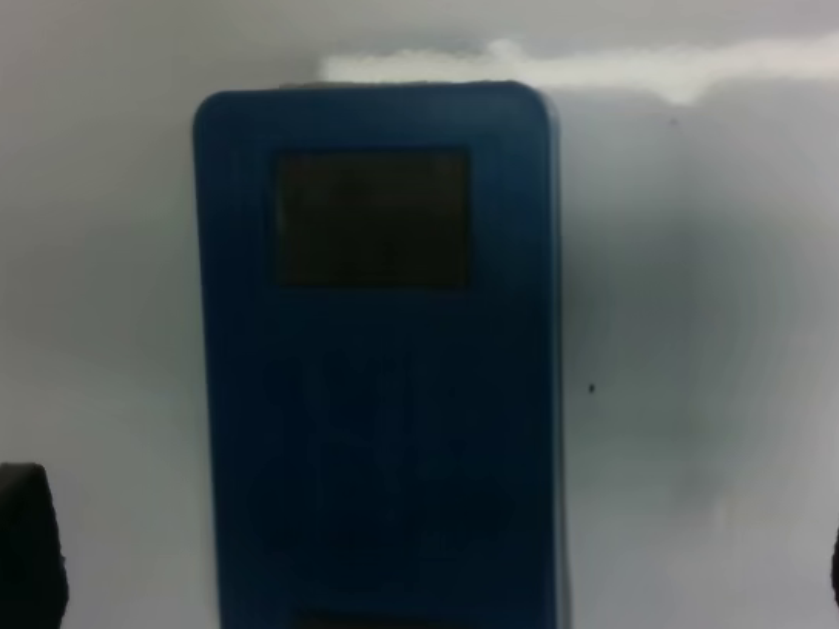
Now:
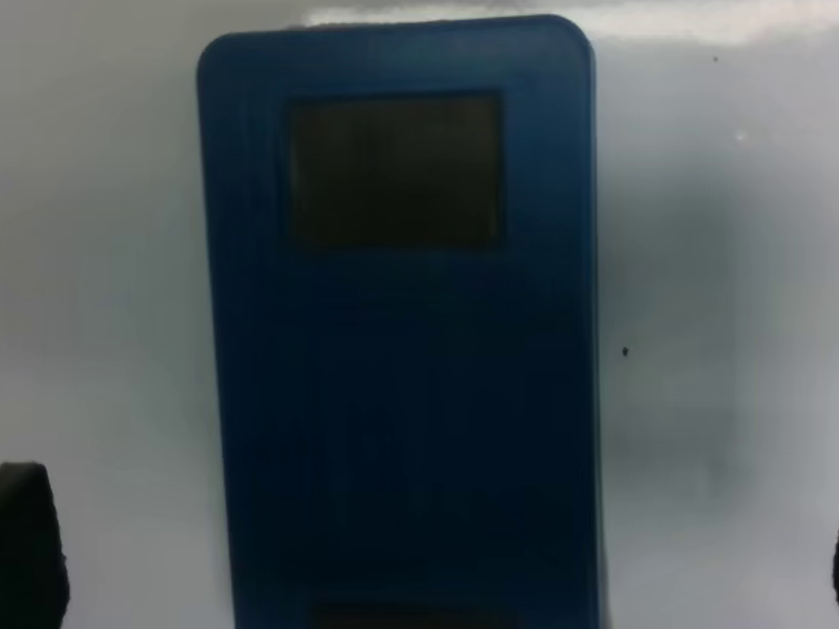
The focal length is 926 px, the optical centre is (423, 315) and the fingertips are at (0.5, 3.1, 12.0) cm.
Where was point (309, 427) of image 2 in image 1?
[286, 450]
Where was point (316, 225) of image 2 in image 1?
[298, 264]
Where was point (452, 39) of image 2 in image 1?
[426, 101]
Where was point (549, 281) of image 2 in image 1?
[509, 317]
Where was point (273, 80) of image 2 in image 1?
[261, 133]
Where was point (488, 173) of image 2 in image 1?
[456, 221]
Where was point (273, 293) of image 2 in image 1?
[256, 326]
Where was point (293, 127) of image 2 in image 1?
[278, 175]
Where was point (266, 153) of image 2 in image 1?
[252, 198]
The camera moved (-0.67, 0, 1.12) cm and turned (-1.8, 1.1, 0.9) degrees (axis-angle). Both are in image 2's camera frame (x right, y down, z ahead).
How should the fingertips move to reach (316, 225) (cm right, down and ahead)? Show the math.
Match in image 1: (298, 264)
Lens distortion: small
Corrected for the turn = (298, 264) rotated by (1.8, -1.1, -0.9) degrees = (279, 237)
Disparity in x = 279 - 316 = -37 px
Pixels from centre = 279 - 423 = -144 px
Depth = (focal length * move right - pixels from centre * move ahead) / disparity = (926 * (-0.67) - (-144) * 1.12) / (-37) = (-620.42 - (-161.28)) / (-37) = -459.14 / (-37) = 12.4 cm
Right of the camera = (x - centre x) * depth / focal length = (316 - 423) * 12.4 / 926 = -1.4 cm
Down from the camera = (y - centre y) * depth / focal length = (225 - 315) * 12.4 / 926 = -1.2 cm
Offset = (right, down, depth) - fingertips = (-1.4, -1.2, 12.4) - (0.5, 3.1, 12.0) = (-1.9, -4.3, 0.4) cm
Between the fingers? no
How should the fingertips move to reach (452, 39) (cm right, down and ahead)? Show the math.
Match in image 1: (426, 101)
Lens distortion: small
Corrected for the turn = (426, 101) rotated by (1.8, -1.1, -0.9) degrees = (405, 70)
Disparity in x = 405 - 452 = -47 px
Pixels from centre = 405 - 423 = -18 px
Depth = (focal length * move right - pixels from centre * move ahead) / disparity = (926 * (-0.67) - (-18) * 1.12) / (-47) = (-620.42 - (-20.16)) / (-47) = -600.26 / (-47) = 12.8 cm
Right of the camera = (x - centre x) * depth / focal length = (452 - 423) * 12.8 / 926 = 0.4 cm
Down from the camera = (y - centre y) * depth / focal length = (39 - 315) * 12.8 / 926 = -3.8 cm
Offset = (right, down, depth) - fingertips = (0.4, -3.8, 12.8) - (0.5, 3.1, 12.0) = (-0.1, -6.9, 0.8) cm
Between the fingers? no
